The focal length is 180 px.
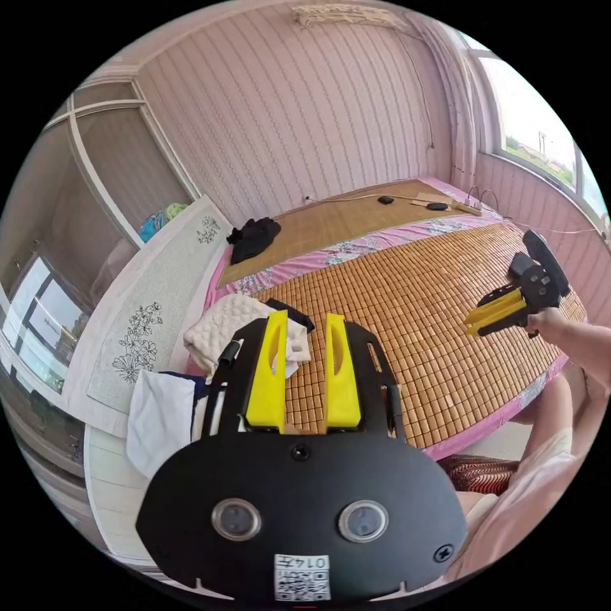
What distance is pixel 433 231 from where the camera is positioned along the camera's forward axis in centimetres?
92.2

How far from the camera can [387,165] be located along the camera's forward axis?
1.48 metres

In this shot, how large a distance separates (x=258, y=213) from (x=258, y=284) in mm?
1209

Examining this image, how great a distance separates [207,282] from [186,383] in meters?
1.13

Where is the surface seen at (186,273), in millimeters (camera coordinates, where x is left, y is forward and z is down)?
(883, 1119, -283)

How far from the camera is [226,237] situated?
67.67 inches

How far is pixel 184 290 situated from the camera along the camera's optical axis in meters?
1.07

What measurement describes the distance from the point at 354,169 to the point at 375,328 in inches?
72.07

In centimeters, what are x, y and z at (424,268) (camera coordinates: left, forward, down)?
(-59.0, 78.0, -21.8)

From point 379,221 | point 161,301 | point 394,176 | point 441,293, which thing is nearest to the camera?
point 441,293

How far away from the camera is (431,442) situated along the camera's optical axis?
1.244 ft

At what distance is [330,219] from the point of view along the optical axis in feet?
4.61

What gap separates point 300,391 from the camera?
0.64 m

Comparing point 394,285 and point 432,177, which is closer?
point 394,285

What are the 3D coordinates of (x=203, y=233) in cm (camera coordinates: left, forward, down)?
(94.8, 139.9, -72.4)

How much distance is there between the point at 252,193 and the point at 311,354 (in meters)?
1.86

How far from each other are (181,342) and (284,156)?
189.6 centimetres

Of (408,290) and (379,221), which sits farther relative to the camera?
(379,221)

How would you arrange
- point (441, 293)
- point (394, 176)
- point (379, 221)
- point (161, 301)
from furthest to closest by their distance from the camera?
1. point (394, 176)
2. point (379, 221)
3. point (161, 301)
4. point (441, 293)

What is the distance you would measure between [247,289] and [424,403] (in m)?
1.15

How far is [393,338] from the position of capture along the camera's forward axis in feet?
2.10

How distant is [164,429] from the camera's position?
311 millimetres

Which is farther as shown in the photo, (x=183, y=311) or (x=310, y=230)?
(x=310, y=230)
